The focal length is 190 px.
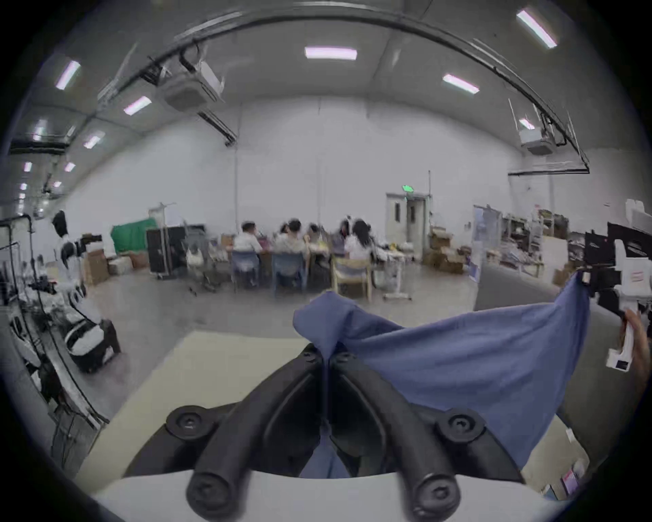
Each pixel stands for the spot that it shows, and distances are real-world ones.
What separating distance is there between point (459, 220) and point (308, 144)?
18.874ft

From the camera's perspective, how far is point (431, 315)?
7.815 ft

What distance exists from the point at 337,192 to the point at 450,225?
4132 mm

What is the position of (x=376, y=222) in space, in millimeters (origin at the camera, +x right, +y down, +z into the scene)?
(1525, -1214, 5723)

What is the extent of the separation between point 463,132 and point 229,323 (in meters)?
9.156

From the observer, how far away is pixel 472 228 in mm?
5922

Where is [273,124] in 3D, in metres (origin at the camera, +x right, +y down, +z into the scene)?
(-1.649, -4.302, 4.899)

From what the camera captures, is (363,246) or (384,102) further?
(384,102)

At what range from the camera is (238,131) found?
4.871 m

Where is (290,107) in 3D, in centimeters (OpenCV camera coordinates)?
(-113.7, -488.9, 479.5)

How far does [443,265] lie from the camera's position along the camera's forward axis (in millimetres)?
4777

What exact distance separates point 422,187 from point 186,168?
26.315 feet

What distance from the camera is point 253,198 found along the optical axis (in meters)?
5.400

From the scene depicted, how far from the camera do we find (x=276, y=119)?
4864 mm

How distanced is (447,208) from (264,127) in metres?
6.640

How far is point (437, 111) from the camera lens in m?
4.885

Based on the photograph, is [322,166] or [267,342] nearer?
[267,342]

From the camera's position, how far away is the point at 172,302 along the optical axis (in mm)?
2590

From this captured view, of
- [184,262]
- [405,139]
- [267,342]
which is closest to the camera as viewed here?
[267,342]

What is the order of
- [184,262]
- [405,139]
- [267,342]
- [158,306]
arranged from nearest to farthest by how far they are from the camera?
[267,342]
[158,306]
[184,262]
[405,139]

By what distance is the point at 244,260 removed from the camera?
305.0cm

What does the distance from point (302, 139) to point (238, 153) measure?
6.777 ft
